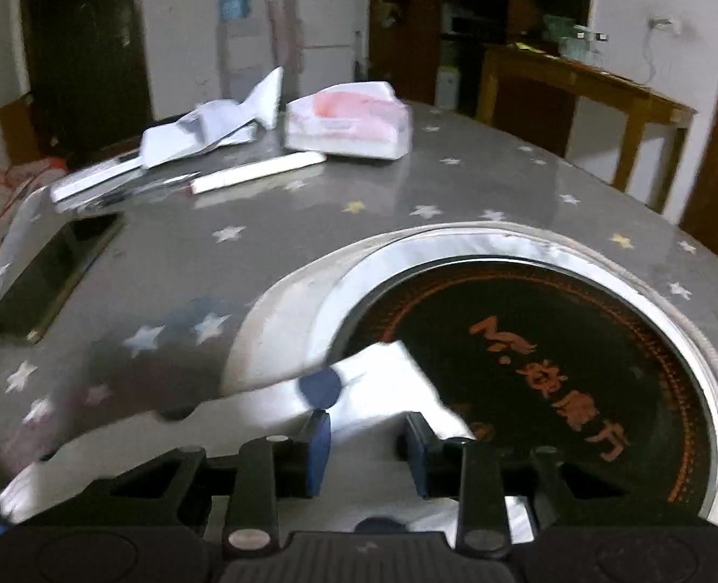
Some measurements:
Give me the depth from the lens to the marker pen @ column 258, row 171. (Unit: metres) 0.369
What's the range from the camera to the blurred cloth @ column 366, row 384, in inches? 6.0
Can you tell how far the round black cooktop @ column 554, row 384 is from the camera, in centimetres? 18.8
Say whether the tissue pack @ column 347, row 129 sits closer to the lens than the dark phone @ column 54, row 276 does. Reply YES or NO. NO
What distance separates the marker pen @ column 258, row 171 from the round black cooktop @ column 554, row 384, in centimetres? 31.7
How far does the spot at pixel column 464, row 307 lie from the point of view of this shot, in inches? 9.2
